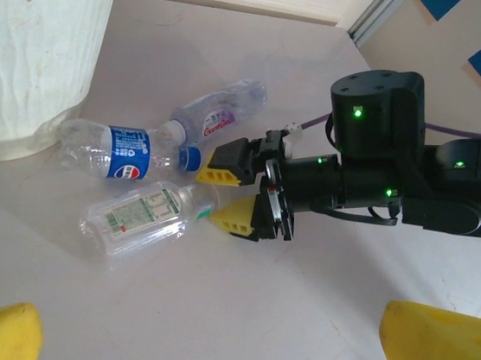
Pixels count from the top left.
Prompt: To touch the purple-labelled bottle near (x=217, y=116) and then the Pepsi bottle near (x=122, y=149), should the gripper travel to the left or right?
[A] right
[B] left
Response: B

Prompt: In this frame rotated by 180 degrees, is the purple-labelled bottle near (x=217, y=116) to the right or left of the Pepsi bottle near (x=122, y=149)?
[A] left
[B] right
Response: A

